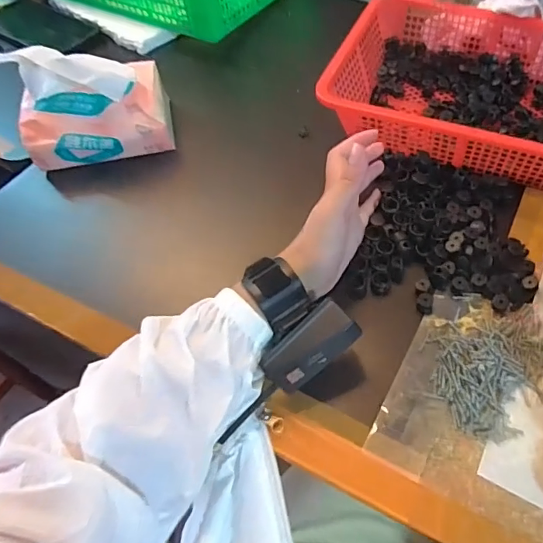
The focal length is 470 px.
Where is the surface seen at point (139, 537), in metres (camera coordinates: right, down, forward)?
(-0.074, 0.156, 0.304)

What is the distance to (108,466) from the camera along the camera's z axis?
0.30 meters

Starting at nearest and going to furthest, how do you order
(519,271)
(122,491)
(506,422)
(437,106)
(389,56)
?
(122,491) → (506,422) → (519,271) → (437,106) → (389,56)

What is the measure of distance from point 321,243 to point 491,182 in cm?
20.9

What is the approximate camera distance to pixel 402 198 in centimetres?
43.4

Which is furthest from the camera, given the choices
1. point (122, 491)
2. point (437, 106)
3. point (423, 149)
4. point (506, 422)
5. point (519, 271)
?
point (437, 106)

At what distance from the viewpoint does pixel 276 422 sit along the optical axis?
35.1 cm

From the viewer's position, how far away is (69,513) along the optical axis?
0.27 metres

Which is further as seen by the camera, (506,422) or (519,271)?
(519,271)

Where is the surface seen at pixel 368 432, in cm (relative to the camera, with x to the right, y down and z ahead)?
(7.3, 11.7, 34.3)

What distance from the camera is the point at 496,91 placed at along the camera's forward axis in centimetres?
50.5

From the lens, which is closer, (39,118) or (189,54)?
(39,118)

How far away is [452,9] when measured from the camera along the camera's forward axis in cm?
51.9

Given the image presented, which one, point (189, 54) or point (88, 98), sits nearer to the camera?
point (88, 98)

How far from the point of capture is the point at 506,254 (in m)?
0.39

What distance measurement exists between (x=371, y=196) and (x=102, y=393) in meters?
0.28

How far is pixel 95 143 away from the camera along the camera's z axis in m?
0.51

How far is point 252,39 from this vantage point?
682 millimetres

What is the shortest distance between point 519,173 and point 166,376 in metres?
0.36

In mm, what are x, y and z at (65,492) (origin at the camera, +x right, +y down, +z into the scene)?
(-102, 113, 272)

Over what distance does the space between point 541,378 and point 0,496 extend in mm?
351

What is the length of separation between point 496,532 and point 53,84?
54.7 cm

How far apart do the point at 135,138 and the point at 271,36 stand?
1.009ft
